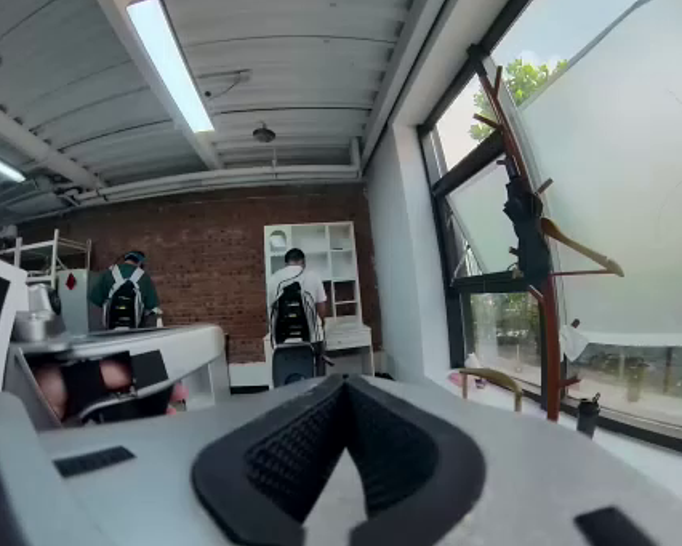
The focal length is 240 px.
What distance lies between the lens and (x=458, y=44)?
105.3 centimetres

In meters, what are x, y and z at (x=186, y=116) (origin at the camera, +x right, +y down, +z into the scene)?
(-1.162, -1.152, 1.414)

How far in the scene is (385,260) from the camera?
8.458 ft

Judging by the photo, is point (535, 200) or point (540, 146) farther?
point (540, 146)

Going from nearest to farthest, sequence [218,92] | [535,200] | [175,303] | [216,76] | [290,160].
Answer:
1. [535,200]
2. [216,76]
3. [218,92]
4. [175,303]
5. [290,160]

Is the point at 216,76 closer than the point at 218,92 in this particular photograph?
Yes

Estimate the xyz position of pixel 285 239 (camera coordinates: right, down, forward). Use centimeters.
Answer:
(-59.1, -35.7, 252.5)

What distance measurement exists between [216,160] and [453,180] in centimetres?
254.6

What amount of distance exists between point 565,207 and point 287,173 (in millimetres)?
2504

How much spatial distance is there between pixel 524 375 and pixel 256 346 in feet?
8.41

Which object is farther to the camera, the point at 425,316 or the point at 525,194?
the point at 425,316

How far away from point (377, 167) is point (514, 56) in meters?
1.73

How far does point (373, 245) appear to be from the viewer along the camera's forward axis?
2.94 m

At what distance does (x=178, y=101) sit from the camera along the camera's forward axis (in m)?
1.26

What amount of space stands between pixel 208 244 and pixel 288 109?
1769mm

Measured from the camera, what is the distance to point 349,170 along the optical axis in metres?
2.58

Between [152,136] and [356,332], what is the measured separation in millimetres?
2931

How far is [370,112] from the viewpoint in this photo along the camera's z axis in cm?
212.7

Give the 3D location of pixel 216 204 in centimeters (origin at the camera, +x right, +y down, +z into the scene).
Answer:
(-153.9, -83.7, 273.0)

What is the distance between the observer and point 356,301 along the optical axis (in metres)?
2.68

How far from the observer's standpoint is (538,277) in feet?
1.47

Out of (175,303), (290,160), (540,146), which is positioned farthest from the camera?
(290,160)

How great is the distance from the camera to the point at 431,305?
1.87 metres
